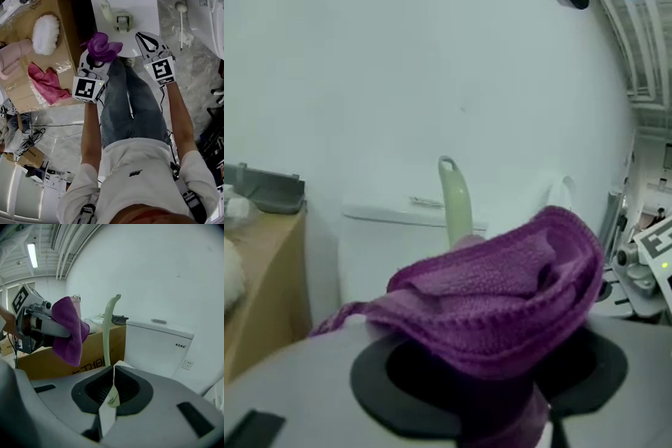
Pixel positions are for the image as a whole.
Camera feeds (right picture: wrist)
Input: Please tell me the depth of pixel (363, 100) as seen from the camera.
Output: 44 centimetres
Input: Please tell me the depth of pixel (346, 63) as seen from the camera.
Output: 37 centimetres
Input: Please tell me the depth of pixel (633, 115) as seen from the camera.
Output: 154 centimetres
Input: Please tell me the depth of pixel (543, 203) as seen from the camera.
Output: 96 centimetres
